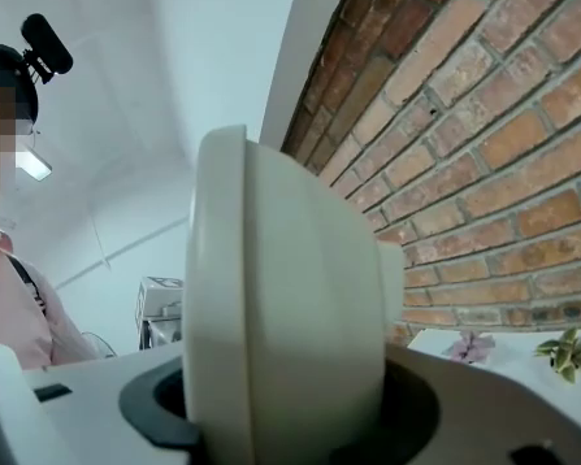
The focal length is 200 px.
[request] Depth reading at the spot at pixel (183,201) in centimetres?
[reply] Estimated at 209.9 centimeters.
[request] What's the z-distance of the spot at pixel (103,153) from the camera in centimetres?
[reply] It's 160.0 centimeters away.
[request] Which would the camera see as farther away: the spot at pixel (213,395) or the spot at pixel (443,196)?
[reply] The spot at pixel (443,196).
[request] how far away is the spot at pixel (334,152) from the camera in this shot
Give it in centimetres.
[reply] It's roughly 48.4 centimeters from the lens.
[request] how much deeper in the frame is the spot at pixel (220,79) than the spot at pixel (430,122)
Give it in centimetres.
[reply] Around 23.0 centimeters deeper.
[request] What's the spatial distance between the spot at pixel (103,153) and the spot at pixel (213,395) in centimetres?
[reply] Roughly 278.0 centimeters in a straight line.
